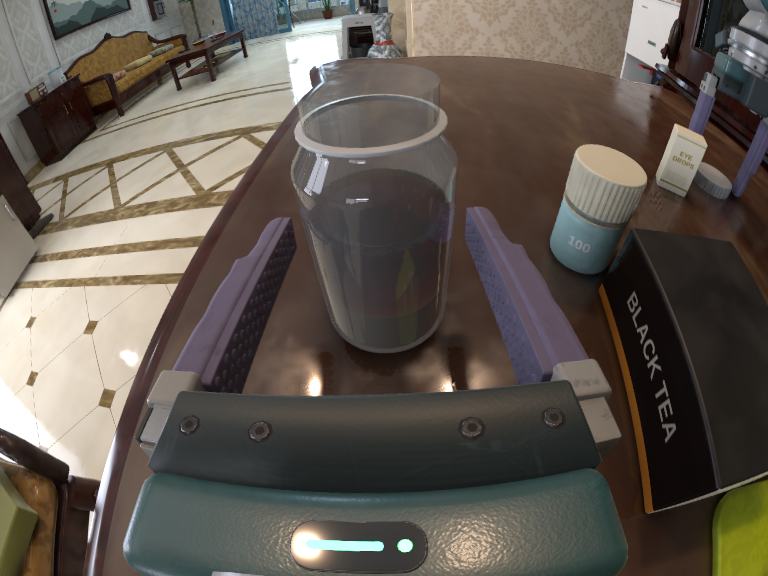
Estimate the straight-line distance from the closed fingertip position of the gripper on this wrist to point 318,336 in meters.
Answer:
0.07

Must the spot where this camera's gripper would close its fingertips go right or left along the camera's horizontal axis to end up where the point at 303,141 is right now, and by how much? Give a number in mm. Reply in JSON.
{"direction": "left", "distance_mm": 25}

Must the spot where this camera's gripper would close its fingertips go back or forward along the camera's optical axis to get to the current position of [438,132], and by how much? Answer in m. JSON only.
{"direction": "back", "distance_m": 0.056}

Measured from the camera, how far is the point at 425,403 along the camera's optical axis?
6.2cm

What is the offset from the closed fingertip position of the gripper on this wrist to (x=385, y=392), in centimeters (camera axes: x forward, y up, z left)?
(0.7, -8.0, -0.3)

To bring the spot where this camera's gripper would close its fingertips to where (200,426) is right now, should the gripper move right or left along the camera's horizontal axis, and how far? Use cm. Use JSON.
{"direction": "left", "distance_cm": 3.2}

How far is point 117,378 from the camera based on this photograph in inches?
40.74

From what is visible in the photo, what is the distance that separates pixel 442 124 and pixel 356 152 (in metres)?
0.03

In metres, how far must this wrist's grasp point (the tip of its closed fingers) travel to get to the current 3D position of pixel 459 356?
0.08

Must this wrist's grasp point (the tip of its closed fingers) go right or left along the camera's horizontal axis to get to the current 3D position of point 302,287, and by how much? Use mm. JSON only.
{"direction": "left", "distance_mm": 49}

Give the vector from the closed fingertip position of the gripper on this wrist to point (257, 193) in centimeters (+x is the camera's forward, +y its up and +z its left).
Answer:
(12.9, 5.5, 10.9)

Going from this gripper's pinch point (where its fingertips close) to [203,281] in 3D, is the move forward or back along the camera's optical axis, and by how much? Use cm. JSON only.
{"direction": "forward", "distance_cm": 6.4}

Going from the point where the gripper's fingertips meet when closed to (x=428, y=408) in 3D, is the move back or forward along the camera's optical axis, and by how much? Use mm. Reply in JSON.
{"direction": "back", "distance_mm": 105}

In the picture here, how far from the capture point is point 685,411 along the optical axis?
0.11m

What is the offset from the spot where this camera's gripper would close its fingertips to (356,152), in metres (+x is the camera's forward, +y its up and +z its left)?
(-0.062, 0.013, 0.006)

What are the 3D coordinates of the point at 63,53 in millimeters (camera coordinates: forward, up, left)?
(2593, 3049, 4168)

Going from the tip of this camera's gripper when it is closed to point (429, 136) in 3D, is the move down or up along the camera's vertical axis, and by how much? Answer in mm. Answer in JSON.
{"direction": "up", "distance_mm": 20}

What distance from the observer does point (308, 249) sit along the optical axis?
0.24m

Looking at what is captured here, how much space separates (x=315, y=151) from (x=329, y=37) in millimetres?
5921

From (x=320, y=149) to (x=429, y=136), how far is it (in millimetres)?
35
